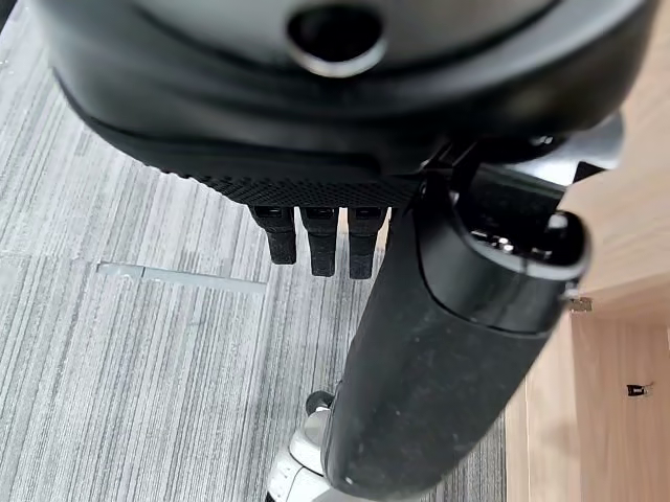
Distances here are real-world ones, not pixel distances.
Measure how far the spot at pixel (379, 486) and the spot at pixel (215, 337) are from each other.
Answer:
approximately 60.7 centimetres
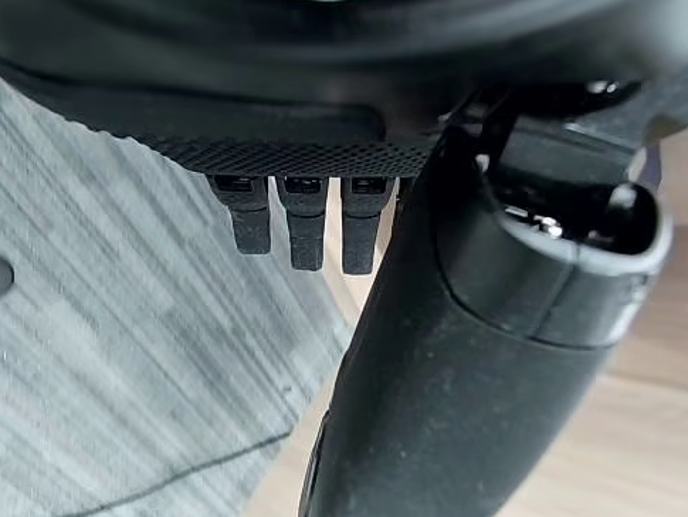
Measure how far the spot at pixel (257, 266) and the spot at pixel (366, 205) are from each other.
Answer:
approximately 63.0 centimetres
